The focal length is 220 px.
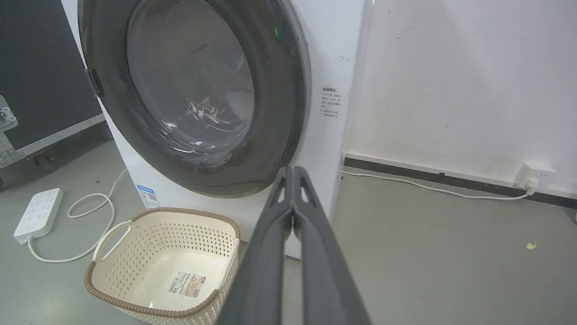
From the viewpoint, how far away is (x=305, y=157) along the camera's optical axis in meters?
0.41

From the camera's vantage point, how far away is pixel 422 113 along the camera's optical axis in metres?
0.79

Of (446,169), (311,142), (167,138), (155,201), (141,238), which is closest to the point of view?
(311,142)

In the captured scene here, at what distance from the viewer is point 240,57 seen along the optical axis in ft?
1.30

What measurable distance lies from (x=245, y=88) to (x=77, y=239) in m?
0.75

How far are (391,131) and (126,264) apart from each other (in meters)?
0.95

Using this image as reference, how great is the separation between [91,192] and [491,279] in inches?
54.71

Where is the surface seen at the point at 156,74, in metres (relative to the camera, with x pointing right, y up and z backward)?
(-0.290, 0.191, -0.479)

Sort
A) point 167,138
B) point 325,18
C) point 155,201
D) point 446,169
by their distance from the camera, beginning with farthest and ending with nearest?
point 446,169 > point 155,201 > point 167,138 > point 325,18

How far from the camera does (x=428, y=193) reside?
860 millimetres

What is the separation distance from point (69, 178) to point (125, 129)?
74.4 cm

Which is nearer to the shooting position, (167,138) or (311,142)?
(311,142)

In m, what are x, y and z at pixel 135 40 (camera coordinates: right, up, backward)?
(-0.304, 0.241, -0.428)

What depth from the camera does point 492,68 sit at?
0.66 meters

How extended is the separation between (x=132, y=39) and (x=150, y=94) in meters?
0.12

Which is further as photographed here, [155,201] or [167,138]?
[155,201]

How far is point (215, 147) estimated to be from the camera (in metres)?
0.50

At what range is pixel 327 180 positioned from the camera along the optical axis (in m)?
0.42

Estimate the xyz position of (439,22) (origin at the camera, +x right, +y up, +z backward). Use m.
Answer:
(0.460, 0.422, -0.648)

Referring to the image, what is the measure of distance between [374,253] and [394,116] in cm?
50.0

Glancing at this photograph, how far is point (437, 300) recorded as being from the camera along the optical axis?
534mm

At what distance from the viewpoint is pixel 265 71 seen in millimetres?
321
